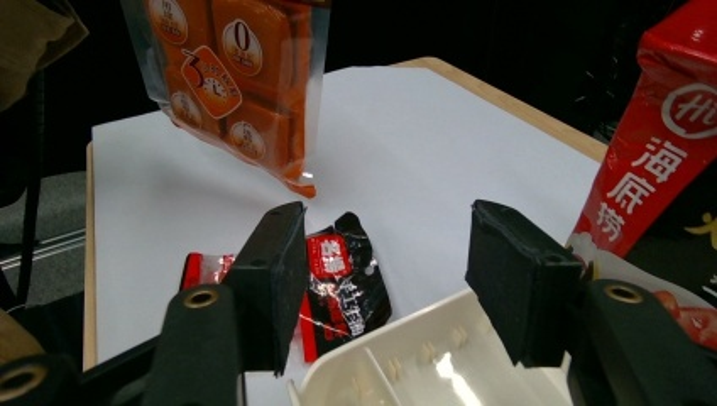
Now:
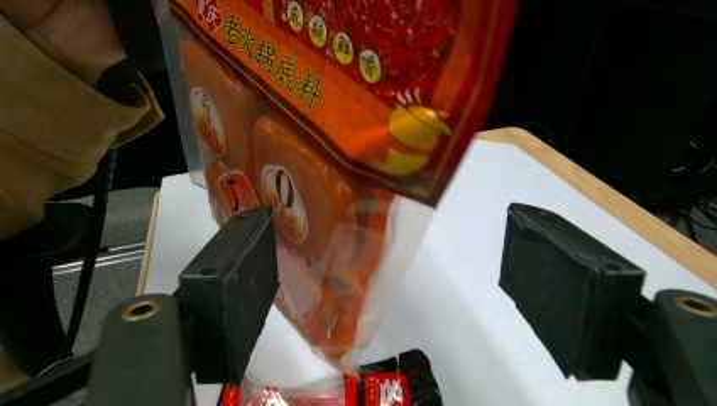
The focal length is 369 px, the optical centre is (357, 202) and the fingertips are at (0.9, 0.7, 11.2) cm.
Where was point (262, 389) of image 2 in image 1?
[219, 259]
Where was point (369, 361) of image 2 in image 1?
[313, 230]
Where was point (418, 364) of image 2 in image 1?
[350, 224]
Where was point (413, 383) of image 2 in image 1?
[348, 238]
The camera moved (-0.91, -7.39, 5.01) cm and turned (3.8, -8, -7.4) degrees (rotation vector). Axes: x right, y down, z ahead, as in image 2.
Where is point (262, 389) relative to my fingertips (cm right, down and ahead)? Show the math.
Match in image 1: (219, 259)
Lens distortion: small
With the camera's turn undone = (219, 259) rotated by (-3.8, 8, 7.4) degrees = (266, 267)
Shift in y = 267 - 389 = -122 px
Pixels from centre = 267 - 202 = 65 px
Depth = (focal length * move down - pixels from centre * move ahead) / shift = (369 * (-7.39) - 65 * 5.01) / (-122) = (-2726.91 - 325.65) / (-122) = -3052.56 / (-122) = 25.0 cm
Right of the camera = (x - centre x) * depth / focal length = (262 - 357) * 25.0 / 369 = -6.4 cm
Down from the camera = (y - centre y) * depth / focal length = (389 - 202) * 25.0 / 369 = 12.7 cm
From the fingertips = (right, down, depth) - fingertips = (-6.4, 12.7, 25.0) - (0.9, 0.7, 11.2) = (-7.3, 12.0, 13.8) cm
Is that point where the fingertips would close? no
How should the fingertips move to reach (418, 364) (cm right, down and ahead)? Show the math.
Match in image 1: (350, 224)
Lens distortion: small
With the camera's turn undone = (350, 224) rotated by (-3.8, 8, 7.4) degrees = (397, 251)
Shift in y = 251 - 364 = -113 px
Pixels from centre = 251 - 202 = 49 px
Depth = (focal length * move down - pixels from centre * move ahead) / shift = (369 * (-7.39) - 49 * 5.01) / (-113) = (-2726.91 - 245.49) / (-113) = -2972.4 / (-113) = 26.3 cm
Right of the camera = (x - centre x) * depth / focal length = (418 - 357) * 26.3 / 369 = 4.3 cm
Down from the camera = (y - centre y) * depth / focal length = (364 - 202) * 26.3 / 369 = 11.5 cm
From the fingertips = (right, down, depth) - fingertips = (4.3, 11.5, 26.3) - (0.9, 0.7, 11.2) = (3.4, 10.8, 15.1) cm
Is that point where the fingertips would close? no
